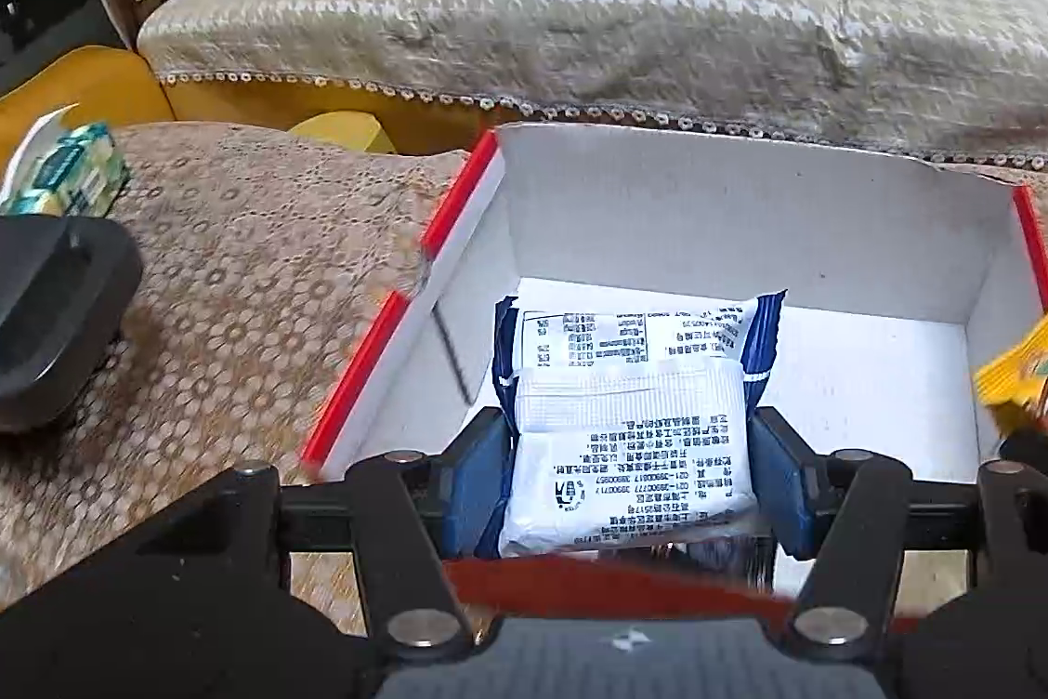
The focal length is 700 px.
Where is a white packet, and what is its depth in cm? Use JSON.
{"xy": [637, 452], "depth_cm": 14.4}
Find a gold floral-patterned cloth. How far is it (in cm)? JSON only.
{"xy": [276, 243], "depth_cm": 46.7}
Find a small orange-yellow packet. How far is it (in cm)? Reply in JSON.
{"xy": [1045, 385], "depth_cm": 16.8}
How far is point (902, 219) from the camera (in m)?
0.341
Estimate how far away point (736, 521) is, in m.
0.139
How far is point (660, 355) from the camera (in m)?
0.154
